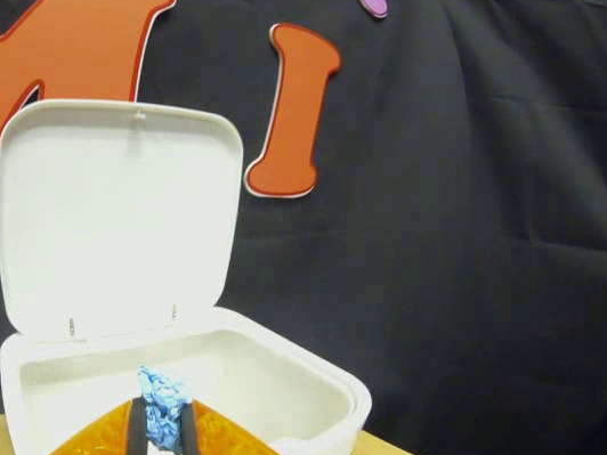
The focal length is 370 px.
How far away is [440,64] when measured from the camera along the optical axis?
68.8 cm

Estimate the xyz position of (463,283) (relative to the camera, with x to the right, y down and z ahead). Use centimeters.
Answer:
(32.8, 11.3, 67.2)

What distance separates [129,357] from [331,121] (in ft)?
1.58

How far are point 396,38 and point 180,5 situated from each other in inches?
20.99

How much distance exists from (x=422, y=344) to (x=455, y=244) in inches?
8.79

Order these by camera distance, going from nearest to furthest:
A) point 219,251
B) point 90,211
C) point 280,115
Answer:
point 90,211
point 219,251
point 280,115

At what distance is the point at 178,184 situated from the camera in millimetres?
245

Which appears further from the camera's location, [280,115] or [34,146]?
[280,115]

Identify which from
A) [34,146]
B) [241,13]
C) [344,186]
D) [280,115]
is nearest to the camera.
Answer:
[34,146]

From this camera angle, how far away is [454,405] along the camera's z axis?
67.2 cm

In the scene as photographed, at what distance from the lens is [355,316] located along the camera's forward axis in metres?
0.66

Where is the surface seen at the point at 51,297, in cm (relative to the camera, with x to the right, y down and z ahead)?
(-16.9, 5.5, 20.2)

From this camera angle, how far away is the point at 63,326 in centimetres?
21.1

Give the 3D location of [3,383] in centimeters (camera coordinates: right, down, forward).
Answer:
(-16.7, 10.9, 14.2)

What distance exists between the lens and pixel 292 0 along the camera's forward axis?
0.46 metres

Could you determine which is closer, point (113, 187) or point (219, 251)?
point (113, 187)

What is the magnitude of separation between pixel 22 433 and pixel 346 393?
189 millimetres

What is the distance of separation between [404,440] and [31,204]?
33.80 inches

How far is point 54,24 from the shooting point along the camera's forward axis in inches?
9.25

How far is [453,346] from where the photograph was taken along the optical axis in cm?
68.4

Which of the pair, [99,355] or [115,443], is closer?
[115,443]

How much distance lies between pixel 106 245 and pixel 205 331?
11.8cm

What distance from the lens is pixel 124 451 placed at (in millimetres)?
86
